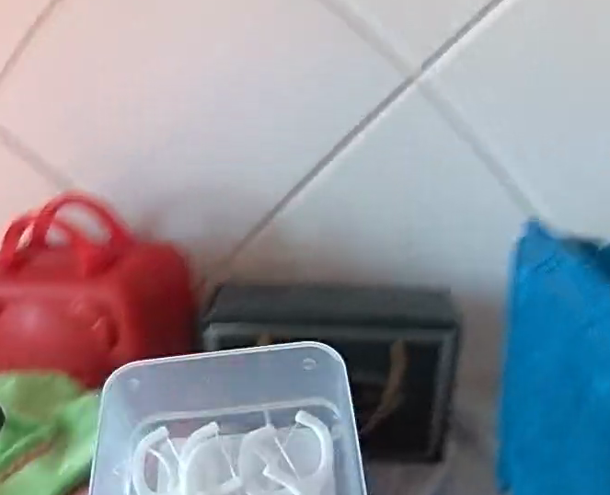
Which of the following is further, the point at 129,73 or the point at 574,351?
the point at 129,73

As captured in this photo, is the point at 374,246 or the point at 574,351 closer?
the point at 574,351

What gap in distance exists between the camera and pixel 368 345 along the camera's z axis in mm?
577

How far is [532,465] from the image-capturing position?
36.4 centimetres

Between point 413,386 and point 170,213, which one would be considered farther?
point 170,213

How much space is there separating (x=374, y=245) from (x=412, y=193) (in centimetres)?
8.5

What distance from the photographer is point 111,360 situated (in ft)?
1.828

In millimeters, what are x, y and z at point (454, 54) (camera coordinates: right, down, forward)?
(191, -254, 682)

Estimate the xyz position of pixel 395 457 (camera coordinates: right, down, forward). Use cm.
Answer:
(10.6, 23.1, 60.3)

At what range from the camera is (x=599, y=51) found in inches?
24.68

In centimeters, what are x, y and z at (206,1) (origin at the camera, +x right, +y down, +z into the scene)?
(-11.0, -31.5, 65.9)

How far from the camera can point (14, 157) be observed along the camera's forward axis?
0.696 metres

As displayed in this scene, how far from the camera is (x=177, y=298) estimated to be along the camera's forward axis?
61.9 cm

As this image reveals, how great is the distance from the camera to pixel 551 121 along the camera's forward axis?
2.192ft

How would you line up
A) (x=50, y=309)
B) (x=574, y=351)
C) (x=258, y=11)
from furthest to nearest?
(x=258, y=11), (x=50, y=309), (x=574, y=351)

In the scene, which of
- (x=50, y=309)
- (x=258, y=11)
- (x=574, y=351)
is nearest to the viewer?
(x=574, y=351)

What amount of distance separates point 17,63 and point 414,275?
599 millimetres

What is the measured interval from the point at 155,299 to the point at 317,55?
1.172 ft

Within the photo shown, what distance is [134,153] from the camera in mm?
705

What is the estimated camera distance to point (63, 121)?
689 millimetres

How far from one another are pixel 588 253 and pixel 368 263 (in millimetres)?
327

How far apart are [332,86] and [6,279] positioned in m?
0.446

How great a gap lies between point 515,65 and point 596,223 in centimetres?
22.2
